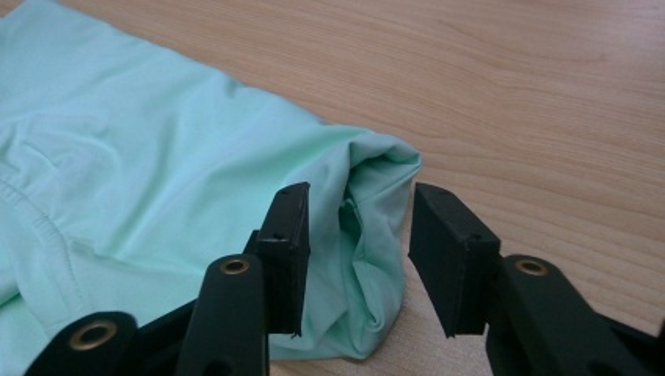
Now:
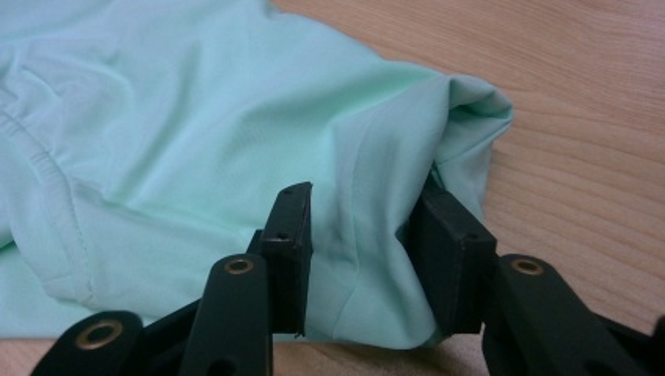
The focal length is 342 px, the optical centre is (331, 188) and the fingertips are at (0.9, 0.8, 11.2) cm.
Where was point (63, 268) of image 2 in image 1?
[62, 314]
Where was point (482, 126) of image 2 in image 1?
[395, 171]
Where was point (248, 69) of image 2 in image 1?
[216, 136]
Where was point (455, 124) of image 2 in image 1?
[372, 171]
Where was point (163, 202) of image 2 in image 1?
[146, 253]
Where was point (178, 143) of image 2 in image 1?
[158, 200]
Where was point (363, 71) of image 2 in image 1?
[304, 134]
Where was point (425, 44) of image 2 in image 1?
[364, 103]
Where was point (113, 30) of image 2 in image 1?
[100, 105]
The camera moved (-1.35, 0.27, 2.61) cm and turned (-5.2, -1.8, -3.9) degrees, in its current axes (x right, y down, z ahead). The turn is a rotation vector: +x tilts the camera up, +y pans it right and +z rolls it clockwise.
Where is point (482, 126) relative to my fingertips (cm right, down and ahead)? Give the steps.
Same point in image 1: (395, 171)
Lens distortion: small
Corrected for the turn = (395, 171) rotated by (5.2, 1.8, 3.9) degrees = (409, 144)
Disparity in x = 409 - 482 = -73 px
Pixels from centre = 409 - 331 = 78 px
Depth = (focal length * move right - pixels from centre * move ahead) / disparity = (342 * (-1.35) - 78 * 2.61) / (-73) = (-461.7 - 203.58) / (-73) = -665.28 / (-73) = 9.1 cm
Right of the camera = (x - centre x) * depth / focal length = (482 - 331) * 9.1 / 342 = 4.0 cm
Down from the camera = (y - centre y) * depth / focal length = (126 - 188) * 9.1 / 342 = -1.6 cm
From the fingertips = (right, down, depth) - fingertips = (4.0, -1.6, 9.1) - (0.9, 0.8, 11.2) = (3.1, -2.4, -2.1) cm
Is that point where the fingertips would close? no
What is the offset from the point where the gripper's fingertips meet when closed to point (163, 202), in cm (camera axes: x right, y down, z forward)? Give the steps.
Same point in image 1: (146, 253)
Lens distortion: small
Corrected for the turn = (146, 253) rotated by (5.2, 1.8, 3.9) degrees = (159, 209)
Disparity in y = 209 - 202 = 7 px, too small to triangulate
Depth ~ 11.3 cm
Right of the camera = (x - centre x) * depth / focal length = (163 - 331) * 11.3 / 342 = -5.6 cm
Down from the camera = (y - centre y) * depth / focal length = (202 - 188) * 11.3 / 342 = 0.5 cm
From the fingertips = (right, down, depth) - fingertips = (-5.6, 0.5, 11.3) - (0.9, 0.8, 11.2) = (-6.5, -0.3, 0.1) cm
Is that point where the fingertips would close? no
